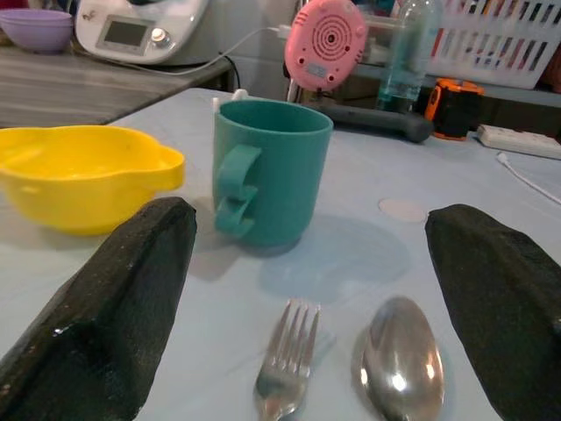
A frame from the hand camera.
### what depth is the fork at (x=285, y=369) at
Answer in centimetres.
Looking through the camera, the fork at (x=285, y=369) is about 17.1 centimeters away.

### Which one is closer up, pixel (x=379, y=231) or the green mug at (x=268, y=171)?
When pixel (x=379, y=231) and the green mug at (x=268, y=171) are compared by distance to the camera, the closer is the green mug at (x=268, y=171).

### Please determine whether pixel (x=44, y=227) is closer to the camera than pixel (x=443, y=232). Yes or no?
no

### How far into the scene is pixel (x=321, y=156), counting from the camera, in centimetres?
Along the camera's viewing axis, pixel (x=321, y=156) is 23.7 centimeters out.

